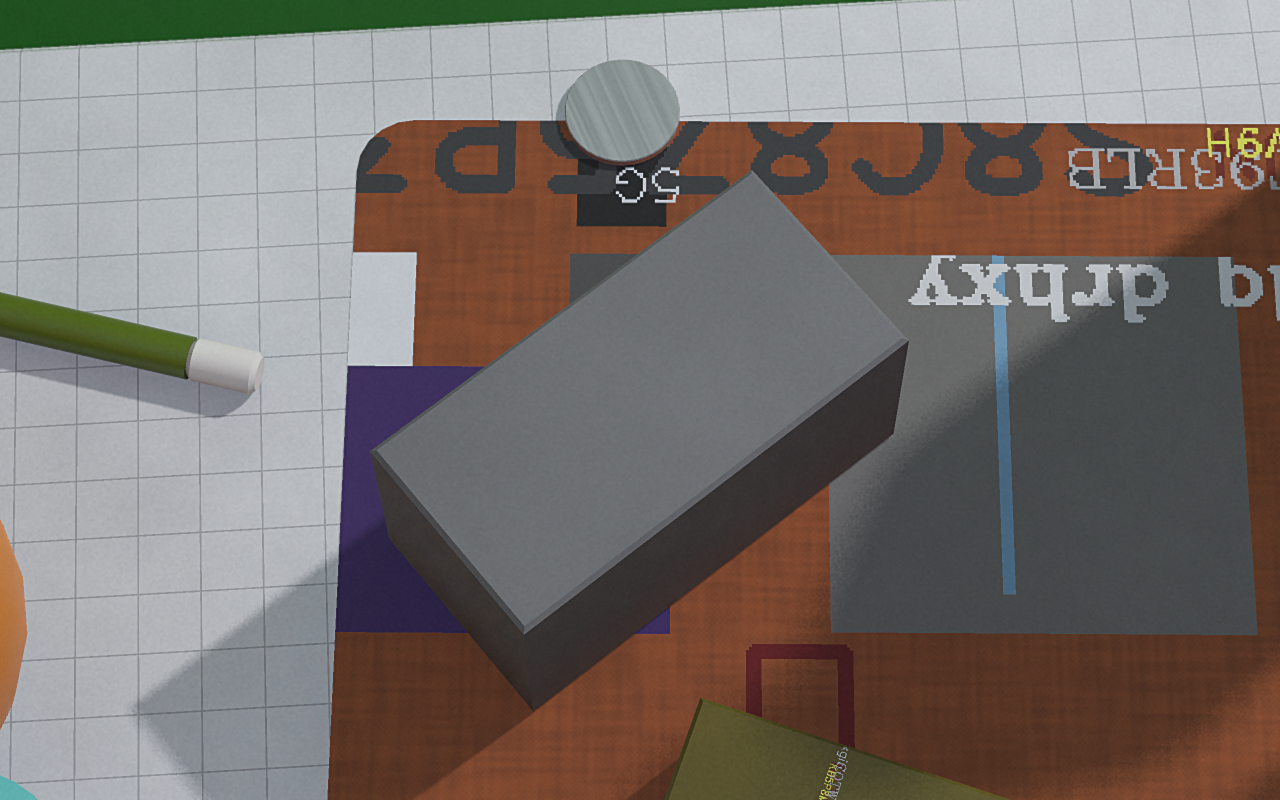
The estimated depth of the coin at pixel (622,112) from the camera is 669 millimeters.
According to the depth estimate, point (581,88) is 671 millimeters from the camera.
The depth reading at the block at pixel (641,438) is 594 millimeters.
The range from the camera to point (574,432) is 595 millimeters.
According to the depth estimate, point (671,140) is 669 millimeters from the camera.
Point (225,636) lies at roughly 630 millimeters from the camera.
